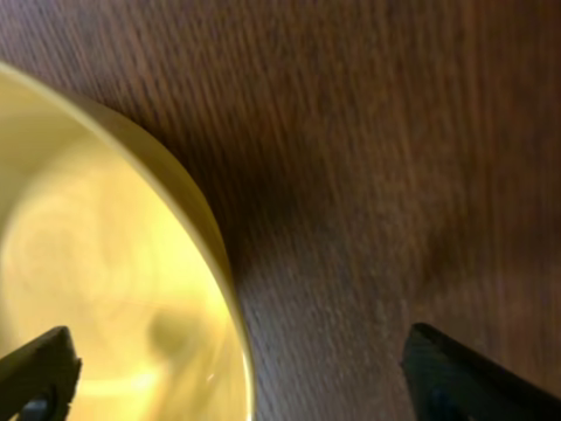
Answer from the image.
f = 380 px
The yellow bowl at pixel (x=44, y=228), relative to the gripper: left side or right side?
Left.

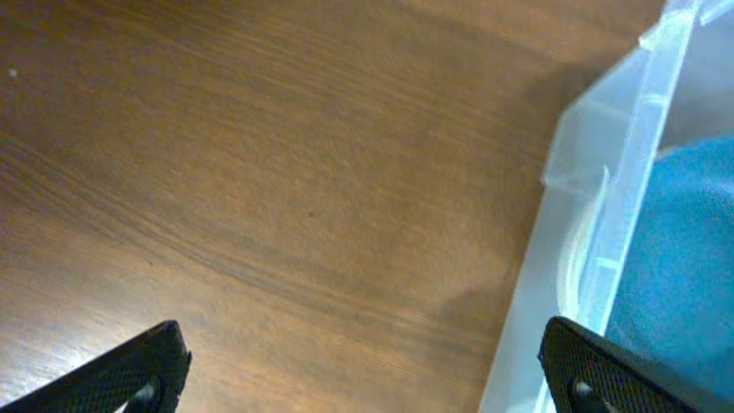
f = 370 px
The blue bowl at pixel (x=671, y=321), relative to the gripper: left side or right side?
Right.

